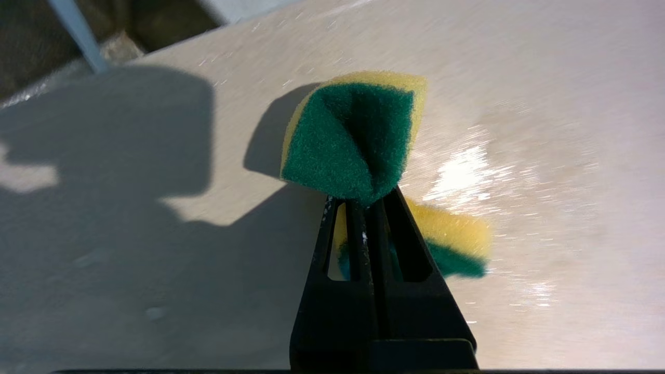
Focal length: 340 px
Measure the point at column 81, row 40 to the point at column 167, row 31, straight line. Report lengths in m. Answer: Roughly 0.128 metres in a straight line.
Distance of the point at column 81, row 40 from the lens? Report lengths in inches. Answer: It's about 18.4 inches away.
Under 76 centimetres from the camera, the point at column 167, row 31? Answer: yep
